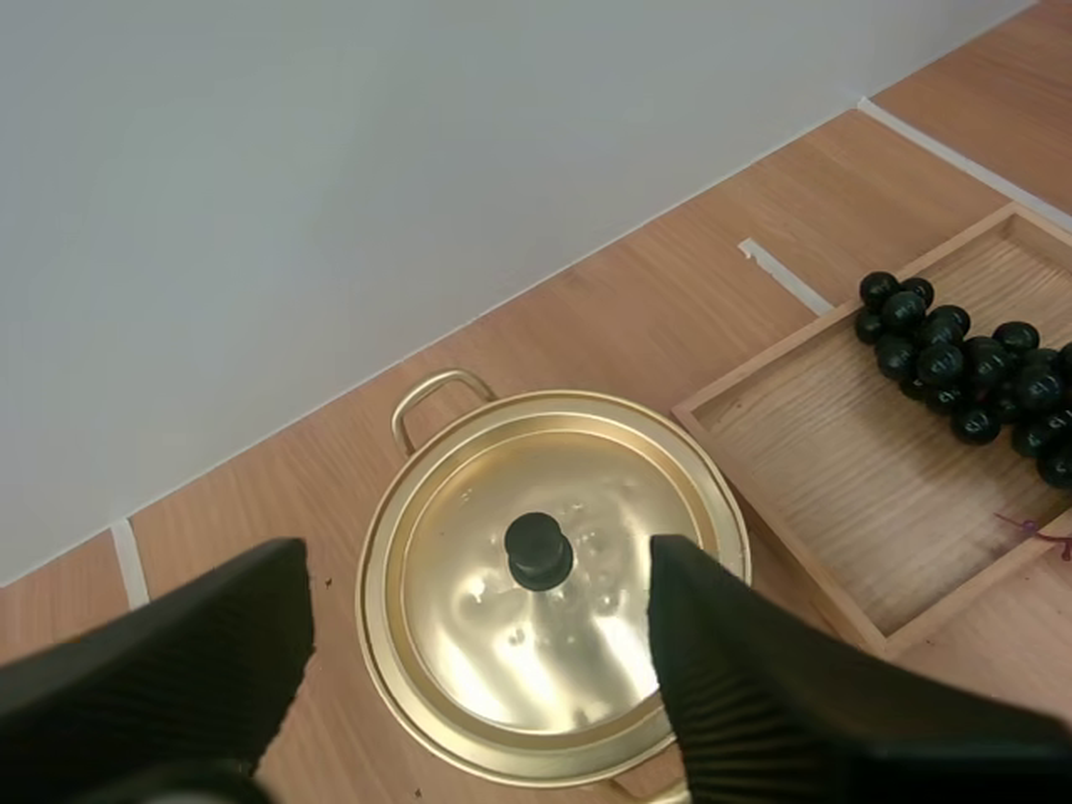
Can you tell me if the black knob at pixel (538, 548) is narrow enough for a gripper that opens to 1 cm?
nope
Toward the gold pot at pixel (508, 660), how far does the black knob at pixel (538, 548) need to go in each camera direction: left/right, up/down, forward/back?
left 1.2 cm, then down 4.7 cm, then forward 0.7 cm
